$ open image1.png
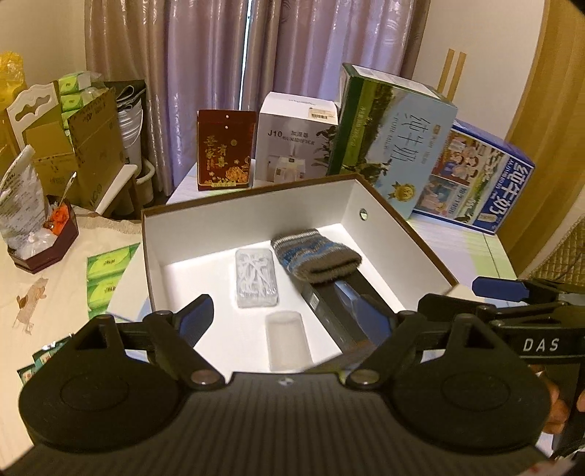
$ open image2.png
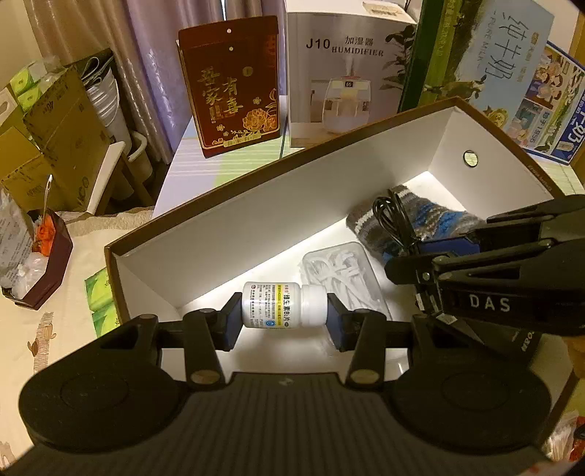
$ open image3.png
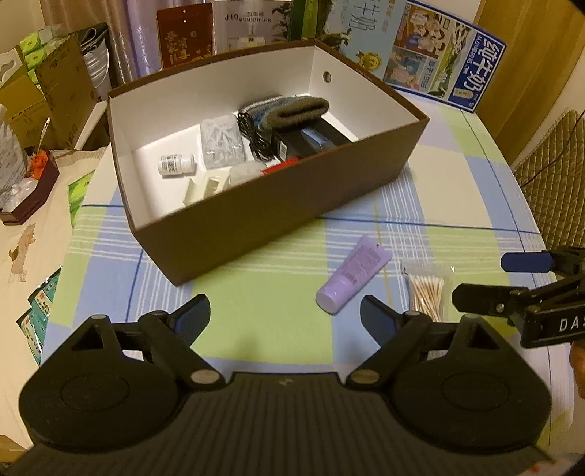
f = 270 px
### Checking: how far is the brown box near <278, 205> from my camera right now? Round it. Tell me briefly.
Roughly 25 cm from the viewpoint.

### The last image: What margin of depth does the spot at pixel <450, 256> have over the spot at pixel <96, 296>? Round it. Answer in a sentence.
The spot at pixel <450, 256> is 7 cm farther back.

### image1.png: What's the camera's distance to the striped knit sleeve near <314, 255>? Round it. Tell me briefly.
Looks like 38 cm.

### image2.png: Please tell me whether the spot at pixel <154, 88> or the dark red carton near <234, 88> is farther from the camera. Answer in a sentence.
It's the spot at pixel <154, 88>.

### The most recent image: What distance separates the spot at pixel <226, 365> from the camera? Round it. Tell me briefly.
Roughly 24 cm from the viewpoint.

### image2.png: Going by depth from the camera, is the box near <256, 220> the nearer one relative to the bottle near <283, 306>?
no

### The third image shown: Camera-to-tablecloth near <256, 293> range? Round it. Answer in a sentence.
It's 28 cm away.

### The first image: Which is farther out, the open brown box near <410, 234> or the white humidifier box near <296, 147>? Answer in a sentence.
The white humidifier box is deeper.

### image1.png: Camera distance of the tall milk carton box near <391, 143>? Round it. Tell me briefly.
Approximately 44 cm.

